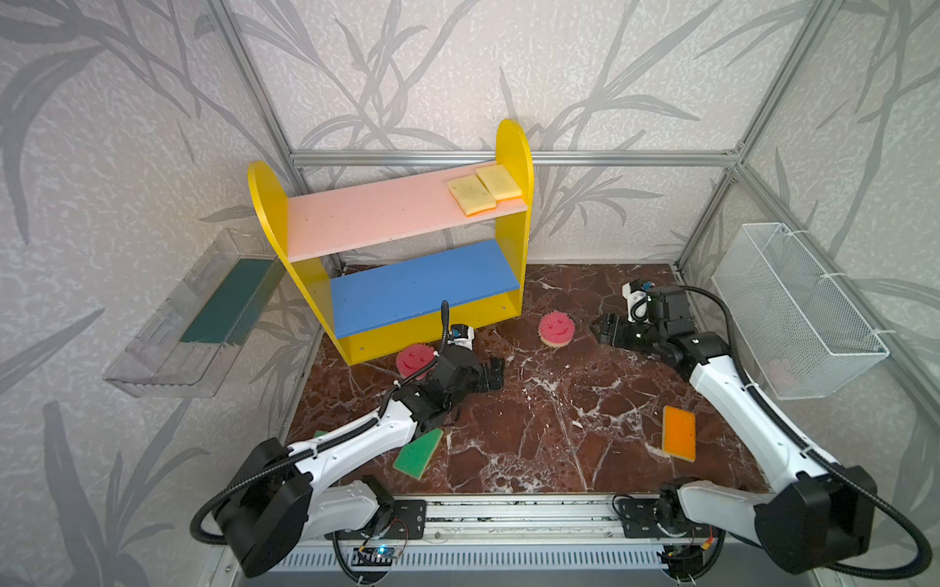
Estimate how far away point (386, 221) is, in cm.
75.2
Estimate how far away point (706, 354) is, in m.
0.548
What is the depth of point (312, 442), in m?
0.469
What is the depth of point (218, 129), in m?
0.746
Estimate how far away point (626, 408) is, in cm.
92.0
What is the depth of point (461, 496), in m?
0.793
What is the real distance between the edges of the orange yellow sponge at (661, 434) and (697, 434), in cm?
8.2
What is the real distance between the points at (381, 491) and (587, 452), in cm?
46.5
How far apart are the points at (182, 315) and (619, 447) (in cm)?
94.4
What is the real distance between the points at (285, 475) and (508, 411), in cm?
54.9
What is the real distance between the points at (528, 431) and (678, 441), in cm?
35.2
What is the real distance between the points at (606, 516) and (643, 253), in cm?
84.4
